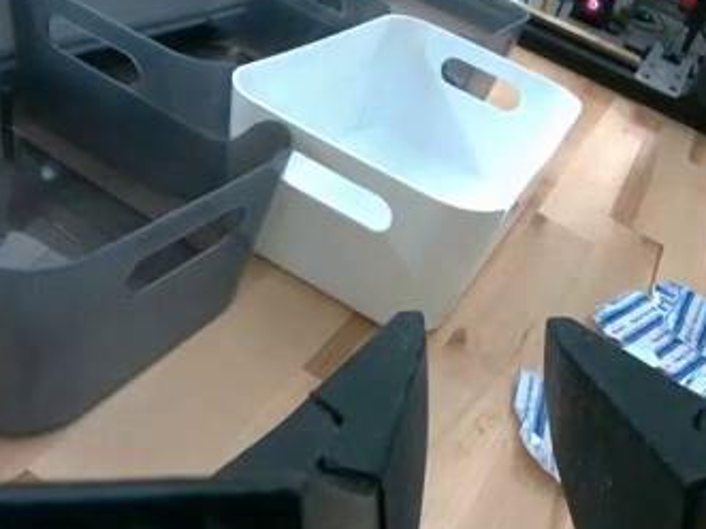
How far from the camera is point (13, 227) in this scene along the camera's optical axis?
0.33m

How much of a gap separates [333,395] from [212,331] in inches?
9.27

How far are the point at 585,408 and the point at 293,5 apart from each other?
48.5cm

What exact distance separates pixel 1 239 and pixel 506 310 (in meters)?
0.25

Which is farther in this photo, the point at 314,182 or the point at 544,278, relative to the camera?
the point at 544,278

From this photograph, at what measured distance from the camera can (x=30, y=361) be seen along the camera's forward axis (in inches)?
8.81

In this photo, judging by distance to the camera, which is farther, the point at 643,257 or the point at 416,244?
the point at 643,257

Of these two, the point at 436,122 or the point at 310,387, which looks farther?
the point at 436,122

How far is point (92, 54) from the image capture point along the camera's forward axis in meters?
0.37

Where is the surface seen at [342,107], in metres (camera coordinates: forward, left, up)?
(0.422, 0.006, 0.096)

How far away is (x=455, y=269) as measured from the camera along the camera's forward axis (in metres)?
0.30

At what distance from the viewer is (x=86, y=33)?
0.37m

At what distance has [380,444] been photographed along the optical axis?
0.07m

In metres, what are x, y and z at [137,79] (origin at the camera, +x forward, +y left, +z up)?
(0.366, 0.110, 0.096)

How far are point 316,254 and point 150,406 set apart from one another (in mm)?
96

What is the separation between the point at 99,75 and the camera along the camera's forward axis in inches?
13.28

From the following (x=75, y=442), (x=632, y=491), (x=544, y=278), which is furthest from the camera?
(x=544, y=278)

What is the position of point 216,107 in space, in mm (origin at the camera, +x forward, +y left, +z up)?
(319, 61, 72)

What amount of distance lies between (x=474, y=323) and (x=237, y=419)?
0.14 m

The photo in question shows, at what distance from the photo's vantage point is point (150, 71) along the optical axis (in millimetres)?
325

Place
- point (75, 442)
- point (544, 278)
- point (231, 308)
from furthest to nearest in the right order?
point (544, 278) > point (231, 308) > point (75, 442)

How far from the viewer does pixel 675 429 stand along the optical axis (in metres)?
0.07

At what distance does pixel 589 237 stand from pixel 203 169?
26.8cm
